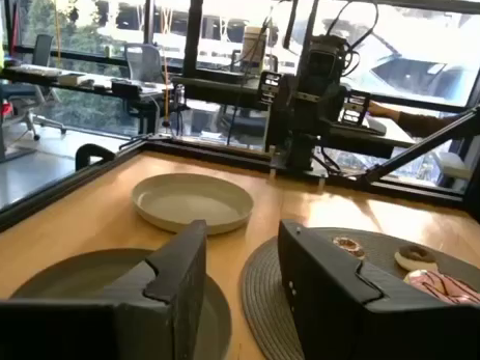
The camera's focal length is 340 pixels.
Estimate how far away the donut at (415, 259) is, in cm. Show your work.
Real size ≈ 5.0 cm
Opposite edges: (395, 258), (434, 257)
Apparent size = √((434 − 395)² + (258 − 257)²) = 39 px
Distance from the camera = focal length × real size ÷ apparent size = 340 × 5.0 ÷ 39 = 43.6 cm
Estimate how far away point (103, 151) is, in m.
0.669
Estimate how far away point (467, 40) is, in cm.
259.9
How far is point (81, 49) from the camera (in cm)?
335.5
